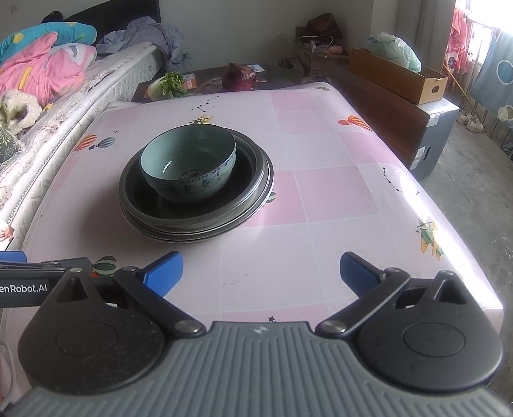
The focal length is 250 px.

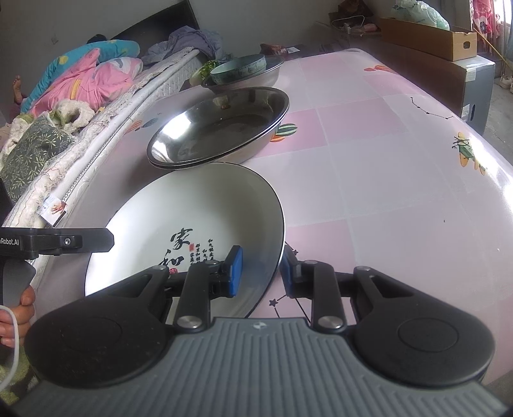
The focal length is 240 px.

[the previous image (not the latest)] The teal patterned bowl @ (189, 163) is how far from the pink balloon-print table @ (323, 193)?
About 18.7 centimeters.
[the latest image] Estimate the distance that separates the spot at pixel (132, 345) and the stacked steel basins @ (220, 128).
About 33.6 centimeters.
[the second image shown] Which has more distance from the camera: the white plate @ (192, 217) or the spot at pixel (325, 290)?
The white plate @ (192, 217).
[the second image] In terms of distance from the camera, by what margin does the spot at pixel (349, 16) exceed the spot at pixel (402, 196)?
About 114.2 centimeters.
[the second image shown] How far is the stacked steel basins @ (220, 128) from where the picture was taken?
About 34.8 centimeters.
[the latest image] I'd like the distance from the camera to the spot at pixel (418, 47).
About 67.0 centimeters.
